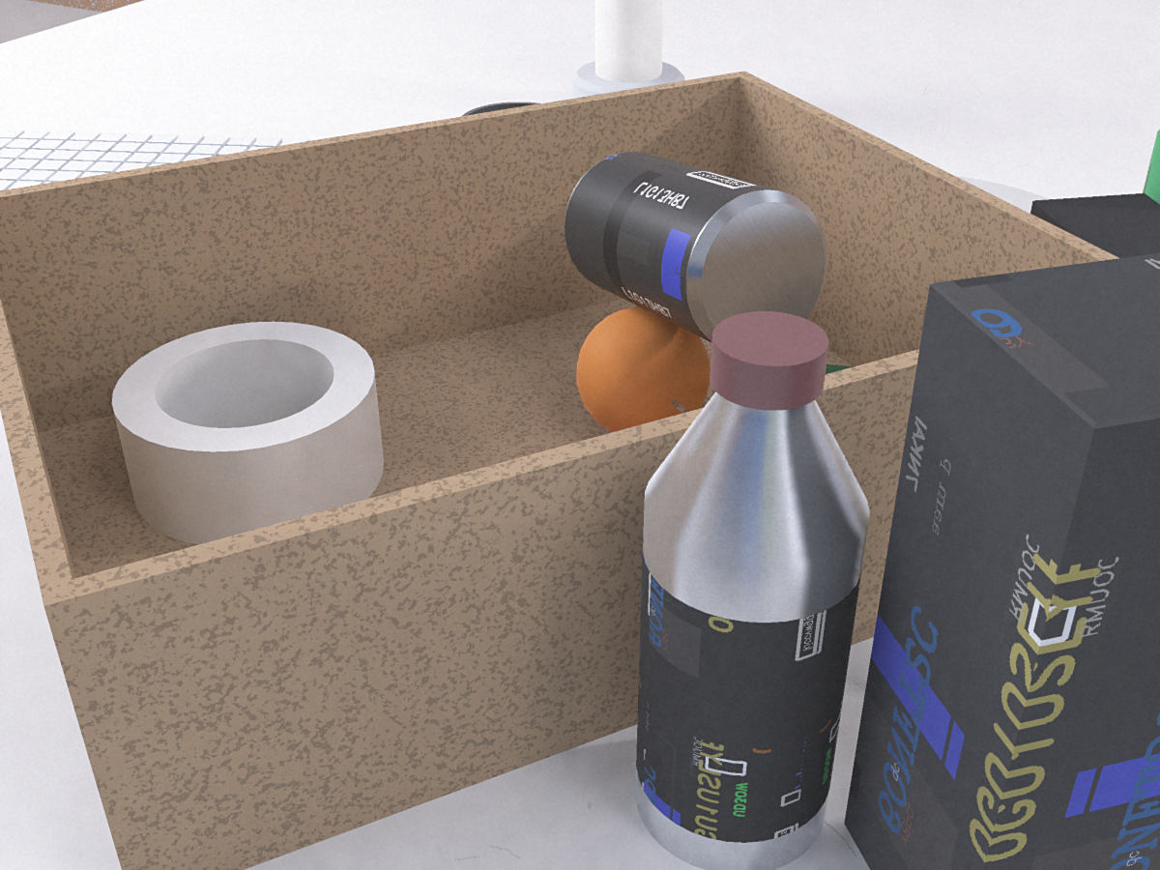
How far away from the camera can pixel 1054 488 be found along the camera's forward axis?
0.275 m

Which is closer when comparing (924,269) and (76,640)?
(76,640)

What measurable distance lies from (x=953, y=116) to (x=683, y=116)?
395 millimetres

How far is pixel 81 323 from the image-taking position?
59.7cm

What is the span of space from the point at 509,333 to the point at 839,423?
0.984 feet

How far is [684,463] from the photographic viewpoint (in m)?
0.349

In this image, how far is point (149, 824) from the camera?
0.377 metres

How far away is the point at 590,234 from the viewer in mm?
572

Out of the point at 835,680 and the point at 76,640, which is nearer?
the point at 76,640

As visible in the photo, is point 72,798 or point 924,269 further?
point 924,269

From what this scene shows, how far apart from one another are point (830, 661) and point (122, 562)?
307 mm

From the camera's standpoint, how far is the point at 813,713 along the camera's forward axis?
372 mm

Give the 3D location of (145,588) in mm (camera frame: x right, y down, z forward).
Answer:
(-114, 40, 337)

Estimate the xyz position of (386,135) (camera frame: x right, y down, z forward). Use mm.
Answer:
(-93, -144, 619)

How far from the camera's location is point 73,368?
23.85 inches

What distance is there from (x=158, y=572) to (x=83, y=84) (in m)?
0.858

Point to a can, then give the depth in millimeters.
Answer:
[693, 242], 498 millimeters

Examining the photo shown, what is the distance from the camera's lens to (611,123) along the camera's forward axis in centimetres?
67.1
